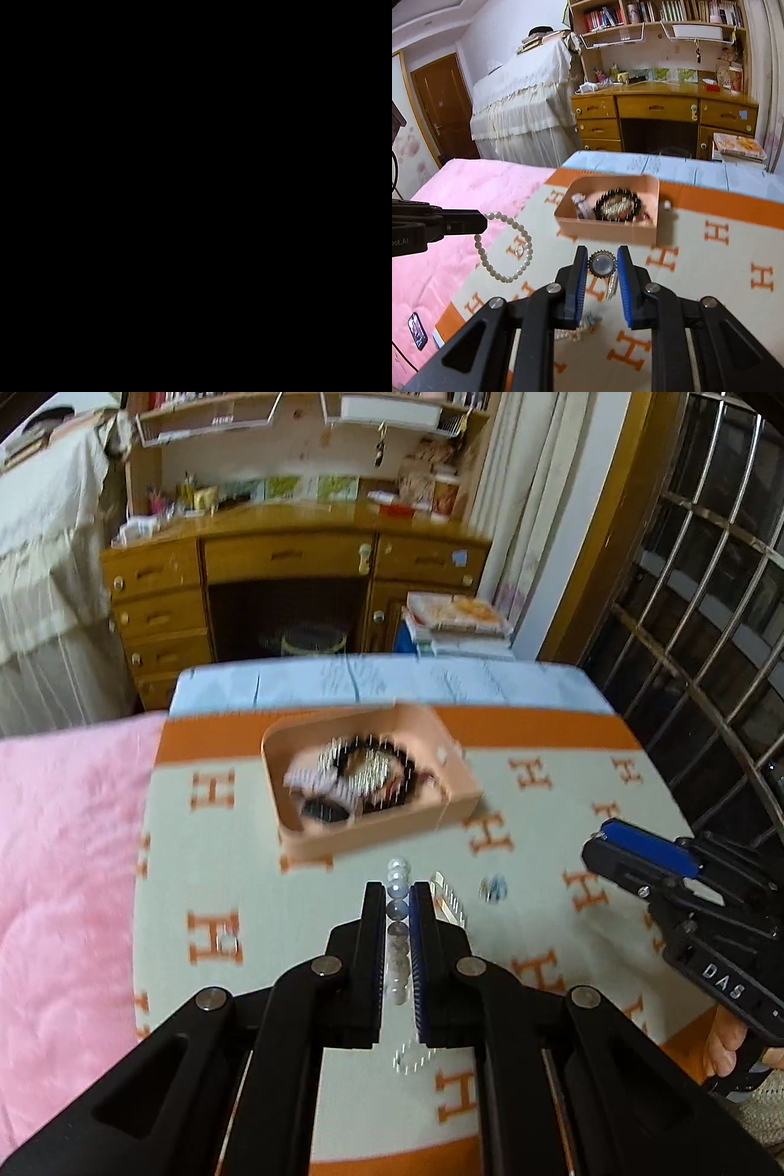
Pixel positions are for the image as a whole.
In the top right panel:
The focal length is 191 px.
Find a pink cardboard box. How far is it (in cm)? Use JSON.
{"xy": [610, 230], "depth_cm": 29.6}
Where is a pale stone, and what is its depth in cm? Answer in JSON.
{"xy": [601, 264], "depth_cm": 11.8}
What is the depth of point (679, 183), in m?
0.395
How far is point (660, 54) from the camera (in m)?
1.102
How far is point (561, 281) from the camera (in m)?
0.086
